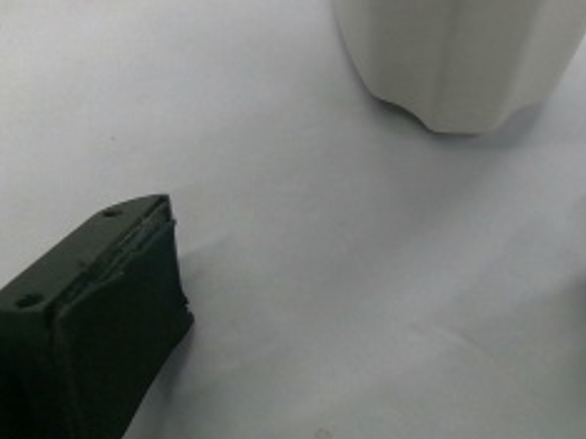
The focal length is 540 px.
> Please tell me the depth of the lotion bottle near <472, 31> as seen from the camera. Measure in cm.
9.1
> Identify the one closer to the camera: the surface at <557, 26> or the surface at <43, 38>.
surface at <557, 26>
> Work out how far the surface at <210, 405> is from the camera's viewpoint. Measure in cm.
9.9
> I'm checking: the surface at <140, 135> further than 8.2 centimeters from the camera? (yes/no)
yes
